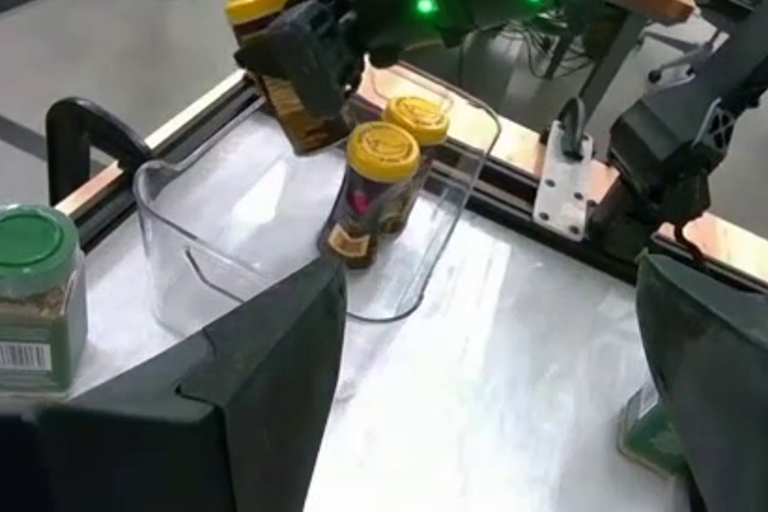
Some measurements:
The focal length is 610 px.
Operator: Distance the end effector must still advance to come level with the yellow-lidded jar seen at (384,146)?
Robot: approx. 0.281 meters
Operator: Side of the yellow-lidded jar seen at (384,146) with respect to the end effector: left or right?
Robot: left
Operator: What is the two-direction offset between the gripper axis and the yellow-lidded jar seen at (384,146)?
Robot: left by 0.050 meters, then down by 0.058 meters
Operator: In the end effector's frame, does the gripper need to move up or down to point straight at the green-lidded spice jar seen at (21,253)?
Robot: down
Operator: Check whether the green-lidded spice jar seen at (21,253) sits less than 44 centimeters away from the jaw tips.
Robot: yes
